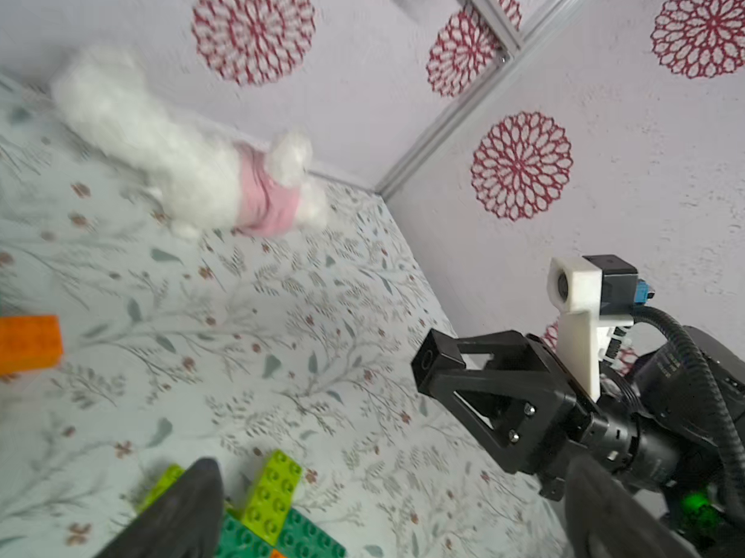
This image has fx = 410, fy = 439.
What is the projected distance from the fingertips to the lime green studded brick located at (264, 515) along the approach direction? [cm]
Roughly 13.5 cm
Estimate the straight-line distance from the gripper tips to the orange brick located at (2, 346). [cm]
Roughly 31.6 cm
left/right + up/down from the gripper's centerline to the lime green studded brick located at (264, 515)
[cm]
Left 10.6 cm; down 23.4 cm
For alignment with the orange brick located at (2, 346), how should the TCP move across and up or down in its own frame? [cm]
Left 26.3 cm; down 8.8 cm
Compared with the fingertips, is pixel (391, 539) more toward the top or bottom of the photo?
Bottom
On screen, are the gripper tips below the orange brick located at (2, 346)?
Yes
